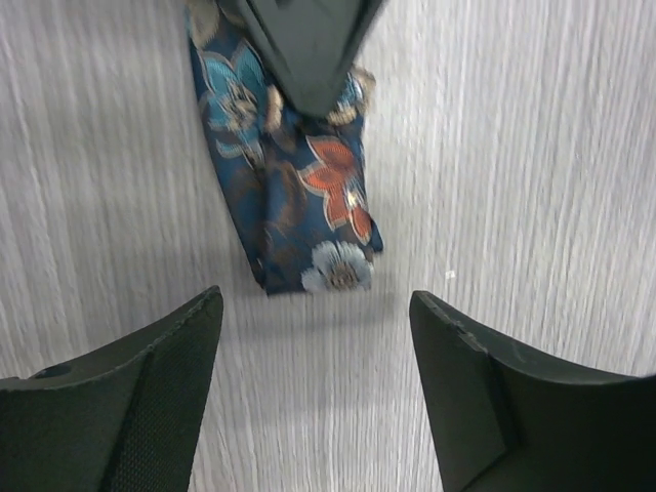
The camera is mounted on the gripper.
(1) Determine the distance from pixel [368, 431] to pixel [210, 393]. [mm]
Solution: Around 74 millimetres.
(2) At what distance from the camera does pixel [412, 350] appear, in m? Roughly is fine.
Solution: It's 0.18 metres away.
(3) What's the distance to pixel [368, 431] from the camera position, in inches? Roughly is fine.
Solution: 7 inches from the camera.
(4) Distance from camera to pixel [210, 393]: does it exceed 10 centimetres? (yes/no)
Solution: yes
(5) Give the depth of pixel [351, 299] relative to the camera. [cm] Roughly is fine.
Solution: 17 centimetres.
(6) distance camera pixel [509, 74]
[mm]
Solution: Depth: 149 millimetres.
